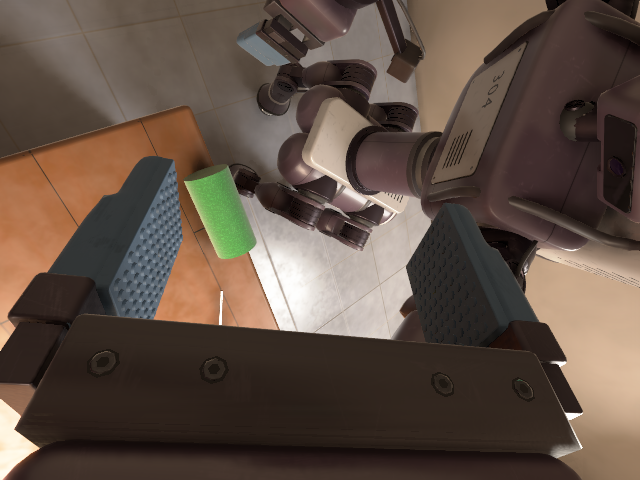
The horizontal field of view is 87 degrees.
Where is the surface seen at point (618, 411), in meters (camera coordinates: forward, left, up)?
(1.784, -1.565, -0.899)

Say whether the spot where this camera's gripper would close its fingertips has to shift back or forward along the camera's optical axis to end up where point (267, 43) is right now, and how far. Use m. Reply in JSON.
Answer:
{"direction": "forward", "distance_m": 0.160}

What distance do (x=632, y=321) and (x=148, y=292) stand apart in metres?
2.065

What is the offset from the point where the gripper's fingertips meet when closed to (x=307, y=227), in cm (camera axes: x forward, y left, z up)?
(84.5, 3.1, 2.9)

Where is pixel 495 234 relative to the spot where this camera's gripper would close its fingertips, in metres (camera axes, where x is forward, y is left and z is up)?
(0.346, -0.251, 0.000)

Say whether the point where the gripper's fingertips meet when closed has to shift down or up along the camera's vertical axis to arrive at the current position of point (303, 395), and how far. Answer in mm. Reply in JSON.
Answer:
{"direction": "down", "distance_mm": 34}

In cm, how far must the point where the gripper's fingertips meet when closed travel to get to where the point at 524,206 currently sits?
39.4

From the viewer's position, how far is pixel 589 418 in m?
1.949

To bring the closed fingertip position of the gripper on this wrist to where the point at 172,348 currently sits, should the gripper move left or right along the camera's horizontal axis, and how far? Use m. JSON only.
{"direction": "left", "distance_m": 0.022}

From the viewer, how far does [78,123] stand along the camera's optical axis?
3.437 ft

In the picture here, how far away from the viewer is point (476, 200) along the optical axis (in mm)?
453

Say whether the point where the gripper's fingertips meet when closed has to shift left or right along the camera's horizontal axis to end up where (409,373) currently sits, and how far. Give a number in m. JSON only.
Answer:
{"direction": "right", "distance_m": 0.022}

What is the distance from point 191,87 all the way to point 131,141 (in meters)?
0.831

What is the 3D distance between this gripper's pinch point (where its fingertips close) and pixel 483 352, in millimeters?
77

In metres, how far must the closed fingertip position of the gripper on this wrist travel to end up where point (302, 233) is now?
1.515

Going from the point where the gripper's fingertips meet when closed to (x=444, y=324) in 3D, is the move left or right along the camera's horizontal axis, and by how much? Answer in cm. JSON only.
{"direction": "right", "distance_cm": 4.7}

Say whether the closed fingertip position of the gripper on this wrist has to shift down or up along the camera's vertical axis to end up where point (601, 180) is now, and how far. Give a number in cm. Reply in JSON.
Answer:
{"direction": "up", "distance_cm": 6.1}

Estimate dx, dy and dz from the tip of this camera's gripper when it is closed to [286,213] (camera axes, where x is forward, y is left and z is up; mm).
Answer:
(877, 95, 71)

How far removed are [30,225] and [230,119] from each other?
3.174 ft

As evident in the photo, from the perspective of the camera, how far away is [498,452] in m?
0.062
